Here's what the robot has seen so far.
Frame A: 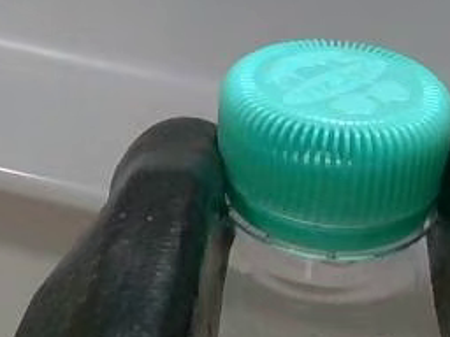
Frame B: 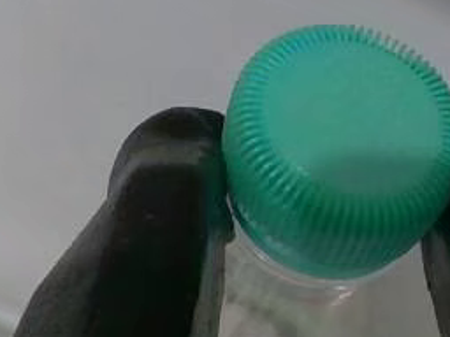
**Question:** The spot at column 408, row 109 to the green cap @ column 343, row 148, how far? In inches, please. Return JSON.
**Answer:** {"estimate_in": 0.4}

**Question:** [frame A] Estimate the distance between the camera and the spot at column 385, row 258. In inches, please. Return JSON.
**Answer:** {"estimate_in": 3.5}

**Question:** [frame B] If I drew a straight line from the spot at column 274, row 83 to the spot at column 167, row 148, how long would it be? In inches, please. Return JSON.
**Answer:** {"estimate_in": 0.6}

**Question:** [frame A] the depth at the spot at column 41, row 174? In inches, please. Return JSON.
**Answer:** {"estimate_in": 8.0}

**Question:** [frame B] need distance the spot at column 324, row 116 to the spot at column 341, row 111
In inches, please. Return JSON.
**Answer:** {"estimate_in": 0.1}

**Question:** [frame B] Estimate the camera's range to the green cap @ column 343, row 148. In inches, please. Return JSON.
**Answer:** {"estimate_in": 3.3}

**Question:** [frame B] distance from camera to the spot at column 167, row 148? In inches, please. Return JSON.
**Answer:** {"estimate_in": 3.3}

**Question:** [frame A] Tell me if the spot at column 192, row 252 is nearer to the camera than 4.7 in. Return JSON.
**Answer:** {"estimate": true}

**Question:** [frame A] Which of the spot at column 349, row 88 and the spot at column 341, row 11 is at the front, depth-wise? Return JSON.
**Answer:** {"estimate": "spot at column 349, row 88"}

